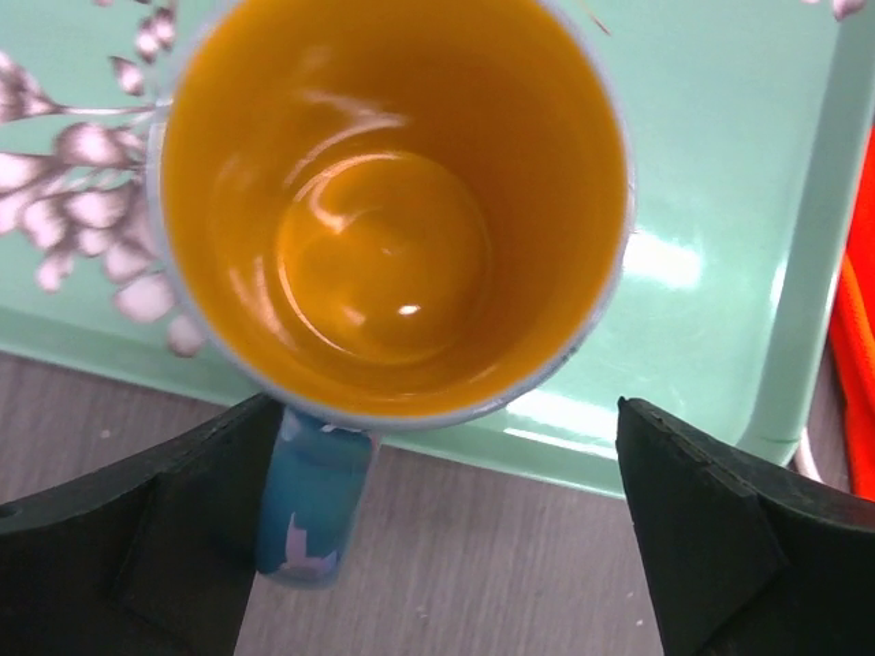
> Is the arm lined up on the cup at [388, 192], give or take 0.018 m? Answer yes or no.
no
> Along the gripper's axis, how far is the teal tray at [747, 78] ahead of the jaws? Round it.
approx. 0.15 m
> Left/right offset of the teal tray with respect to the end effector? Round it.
0.12 m right
